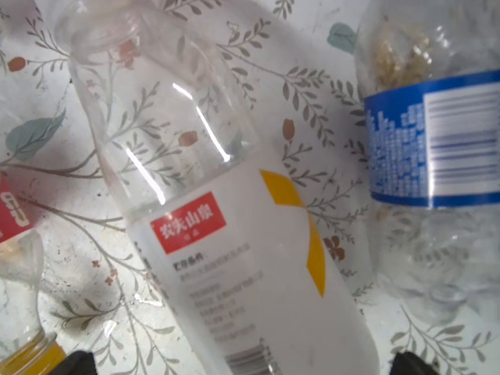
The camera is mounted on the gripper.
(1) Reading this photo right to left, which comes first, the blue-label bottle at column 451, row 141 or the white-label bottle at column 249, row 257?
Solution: The blue-label bottle
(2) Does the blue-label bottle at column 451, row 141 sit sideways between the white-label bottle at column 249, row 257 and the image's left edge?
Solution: No
